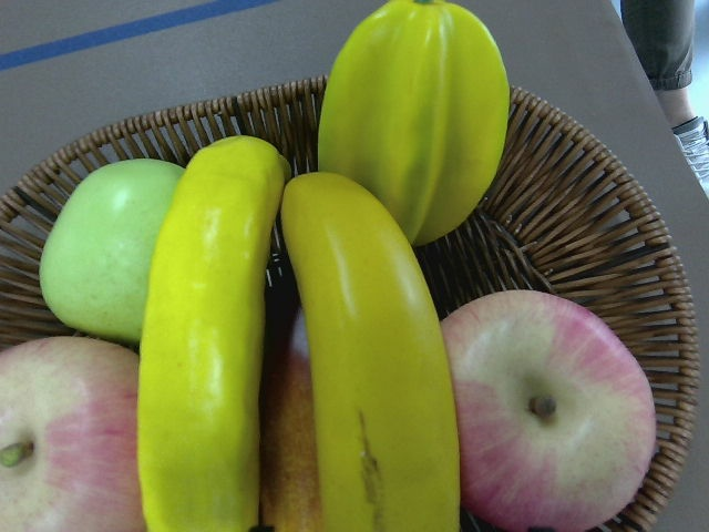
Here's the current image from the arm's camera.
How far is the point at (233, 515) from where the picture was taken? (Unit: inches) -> approx. 6.1 in
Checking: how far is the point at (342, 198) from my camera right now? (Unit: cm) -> approx. 17.1 cm
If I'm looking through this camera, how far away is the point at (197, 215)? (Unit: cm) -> approx. 16.3 cm
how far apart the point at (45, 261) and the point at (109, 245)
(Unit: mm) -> approx. 29 mm
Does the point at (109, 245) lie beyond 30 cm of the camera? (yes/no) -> no
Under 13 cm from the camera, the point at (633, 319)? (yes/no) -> no
